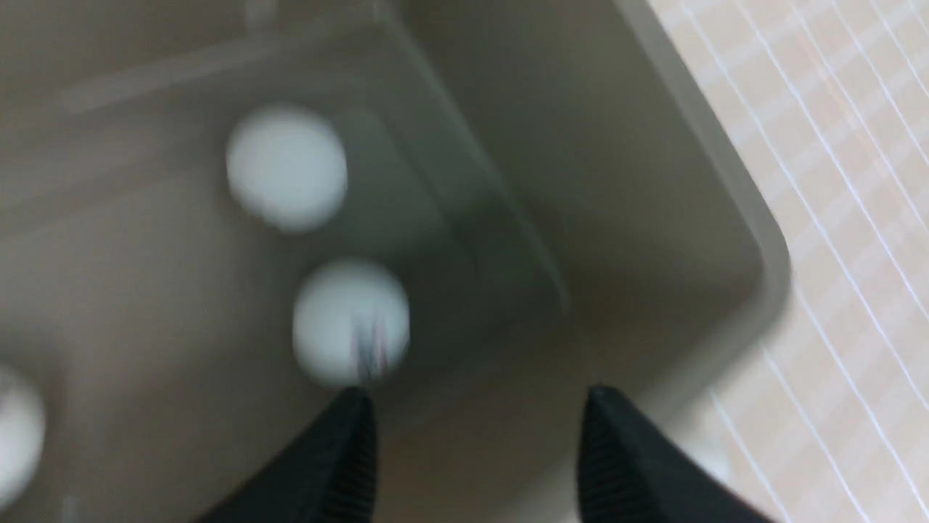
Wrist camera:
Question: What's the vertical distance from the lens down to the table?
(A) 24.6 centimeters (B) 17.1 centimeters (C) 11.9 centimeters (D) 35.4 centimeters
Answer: A

